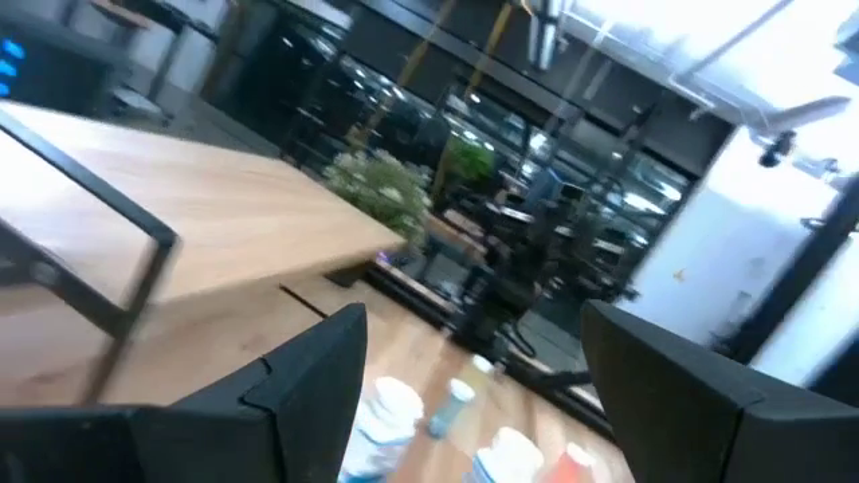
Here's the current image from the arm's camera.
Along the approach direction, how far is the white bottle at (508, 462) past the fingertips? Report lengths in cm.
17.7 centimetres

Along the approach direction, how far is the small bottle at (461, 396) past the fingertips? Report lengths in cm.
27.5 centimetres

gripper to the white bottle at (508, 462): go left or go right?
Right

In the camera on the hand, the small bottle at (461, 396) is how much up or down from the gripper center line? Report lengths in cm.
24.6 centimetres down

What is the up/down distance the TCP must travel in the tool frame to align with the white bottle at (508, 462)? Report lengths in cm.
23.3 centimetres down

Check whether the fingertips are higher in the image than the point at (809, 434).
Yes

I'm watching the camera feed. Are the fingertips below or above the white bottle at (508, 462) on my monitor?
Above

